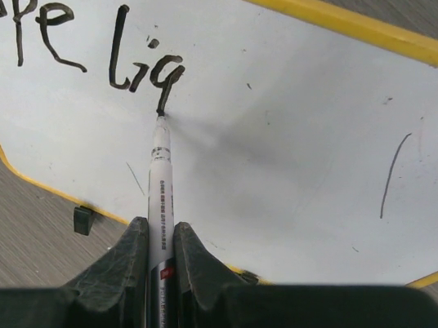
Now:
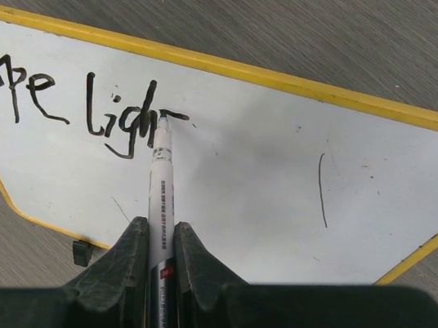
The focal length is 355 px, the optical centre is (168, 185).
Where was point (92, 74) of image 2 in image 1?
[126, 8]
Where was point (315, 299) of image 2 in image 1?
on the gripper
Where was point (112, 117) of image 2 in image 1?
[143, 68]
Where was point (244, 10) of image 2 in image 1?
out of view
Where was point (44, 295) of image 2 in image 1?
on the gripper
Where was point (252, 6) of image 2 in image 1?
out of view
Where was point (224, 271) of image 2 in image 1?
on the gripper
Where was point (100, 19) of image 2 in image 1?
out of view
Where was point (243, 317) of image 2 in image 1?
on the gripper
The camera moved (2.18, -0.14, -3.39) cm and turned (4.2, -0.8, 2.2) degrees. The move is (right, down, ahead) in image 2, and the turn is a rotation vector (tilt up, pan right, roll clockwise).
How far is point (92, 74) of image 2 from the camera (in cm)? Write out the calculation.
In image 1: (126, 8)
Lens distortion: small
Corrected for the turn = (126, 8) rotated by (-4.2, 0.8, -2.2) degrees = (126, 41)
Shift in x = 126 - 92 = 34 px
Pixels from centre = 126 - 168 = -42 px
Depth = (focal length · move right - pixels from centre · move ahead) / shift = (355 · 2.18 - (-42) · (-3.39)) / 34 = (773.9 - 142.38) / 34 = 631.52 / 34 = 18.6 cm
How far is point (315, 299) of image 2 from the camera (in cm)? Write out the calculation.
In image 1: it moves with the camera, so can't triangulate
Estimated depth ≈ 3.4 cm
